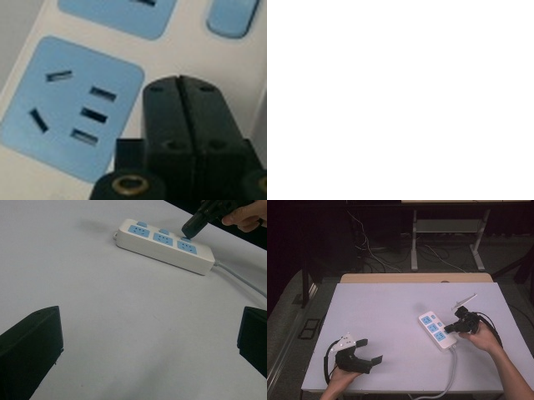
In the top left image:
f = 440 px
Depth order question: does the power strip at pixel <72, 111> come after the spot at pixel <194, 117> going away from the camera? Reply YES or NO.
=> YES
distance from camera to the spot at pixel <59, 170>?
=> approx. 4.7 inches
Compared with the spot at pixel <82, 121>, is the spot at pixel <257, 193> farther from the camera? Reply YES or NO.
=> NO
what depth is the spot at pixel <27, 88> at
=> approx. 5.0 inches
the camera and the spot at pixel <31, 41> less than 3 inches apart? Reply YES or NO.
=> NO
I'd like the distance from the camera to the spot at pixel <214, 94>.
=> approx. 3.5 inches
